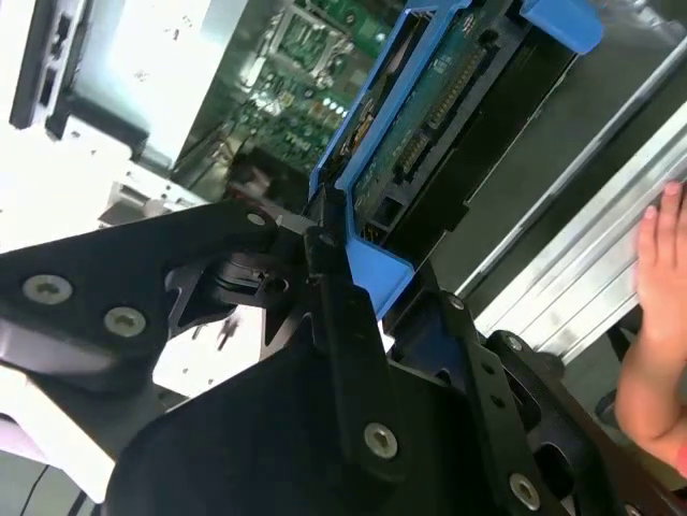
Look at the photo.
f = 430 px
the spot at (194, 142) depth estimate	0.332m
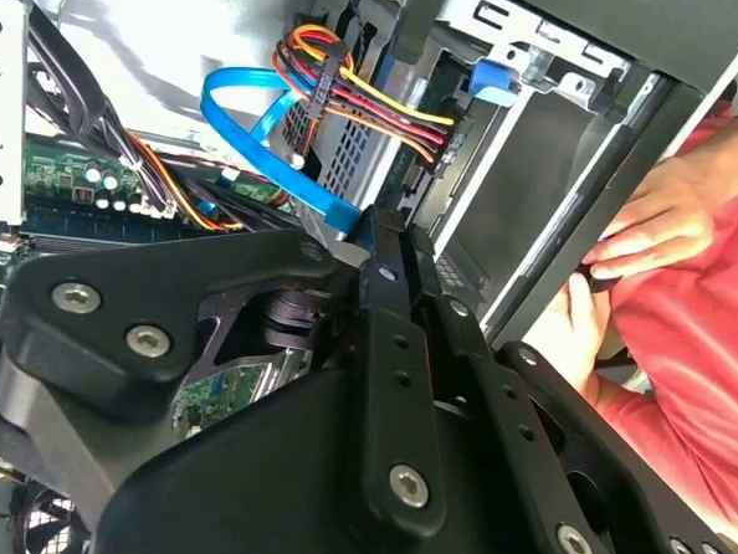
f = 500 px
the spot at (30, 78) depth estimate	0.164m
